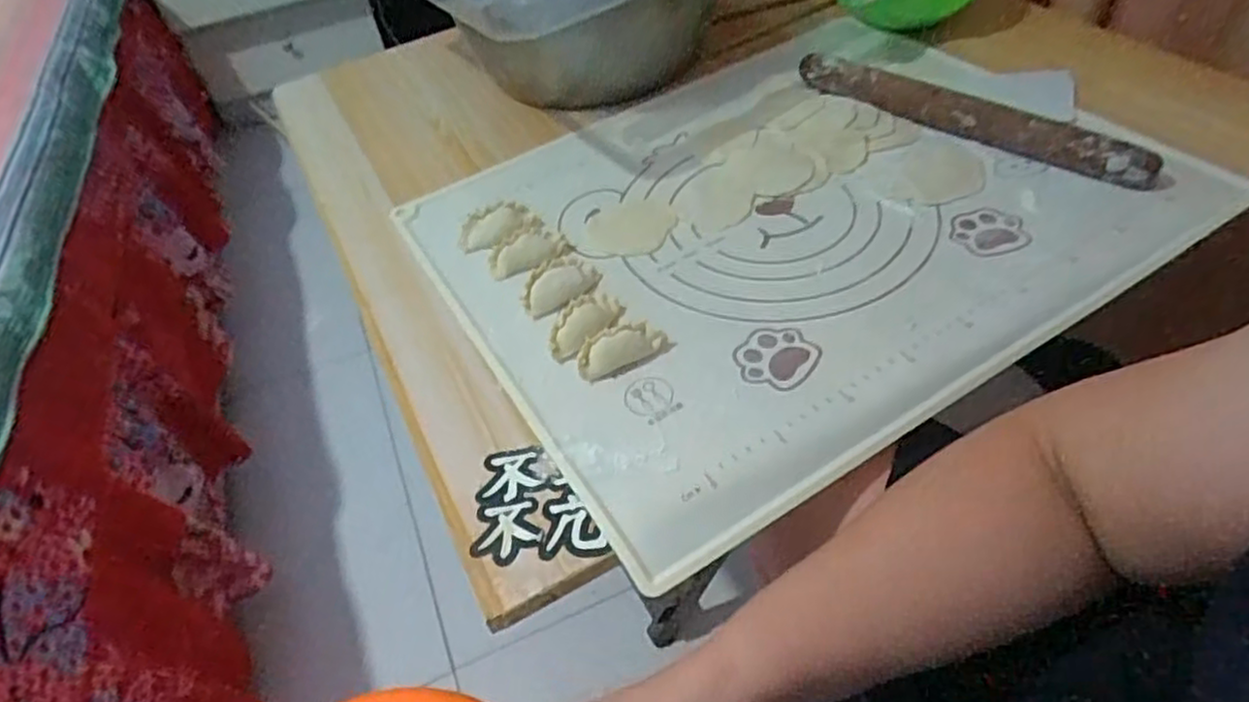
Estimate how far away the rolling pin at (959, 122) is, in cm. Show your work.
Edge pixels: (798, 65), (1158, 175)
Real span ≈ 29.4 cm
Span in pixels = √((1158 − 798)² + (175 − 65)²) = 376 px
Focal length ≈ 740 px
Distance from the camera = focal length × real span ÷ span in pixels = 740 × 29.4 ÷ 376 = 57.9 cm
